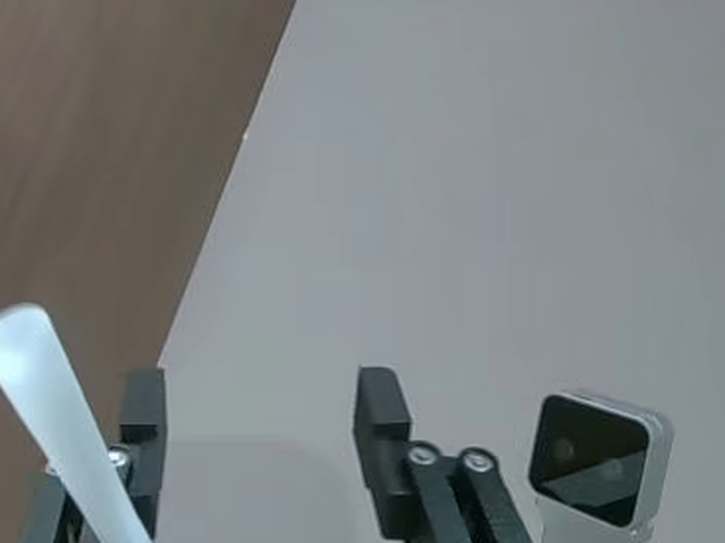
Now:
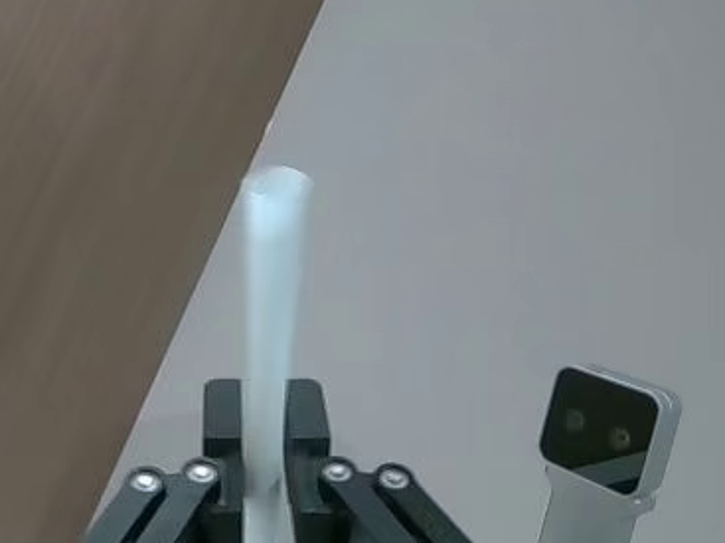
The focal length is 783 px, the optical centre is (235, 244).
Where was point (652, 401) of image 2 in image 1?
[643, 428]
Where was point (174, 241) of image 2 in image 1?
[152, 265]
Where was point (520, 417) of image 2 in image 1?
[512, 426]
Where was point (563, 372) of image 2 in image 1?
[549, 399]
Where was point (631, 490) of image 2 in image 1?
[627, 521]
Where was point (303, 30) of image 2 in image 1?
[271, 42]
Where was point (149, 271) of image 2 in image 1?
[127, 297]
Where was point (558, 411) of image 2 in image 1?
[545, 441]
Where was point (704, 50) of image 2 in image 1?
[674, 44]
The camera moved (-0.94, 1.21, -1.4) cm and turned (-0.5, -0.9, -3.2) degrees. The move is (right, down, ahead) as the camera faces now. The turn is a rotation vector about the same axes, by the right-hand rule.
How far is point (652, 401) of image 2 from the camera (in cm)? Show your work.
Same point in image 1: (643, 428)
Lens distortion: small
Without the rotation = (643, 428) rotated by (0.5, 0.9, 3.2) degrees = (647, 445)
Shift in y = 445 - 401 = 44 px
Pixels from centre = 445 - 244 = 201 px
Depth = (focal length × move down - pixels from centre × move ahead) / shift = (783 × 1.21 - 201 × (-1.4)) / 44 = (947.43 - (-281.4)) / 44 = 1228.83 / 44 = 27.9 cm
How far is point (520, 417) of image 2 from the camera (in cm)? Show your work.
Same point in image 1: (512, 426)
Lens distortion: small
Without the rotation = (512, 426) rotated by (0.5, 0.9, 3.2) degrees = (515, 435)
Shift in y = 435 - 417 = 18 px
Pixels from centre = 435 - 244 = 191 px
Depth = (focal length × move down - pixels from centre × move ahead) / shift = (783 × 1.21 - 191 × (-1.4)) / 18 = (947.43 - (-267.4)) / 18 = 1214.83 / 18 = 67.5 cm
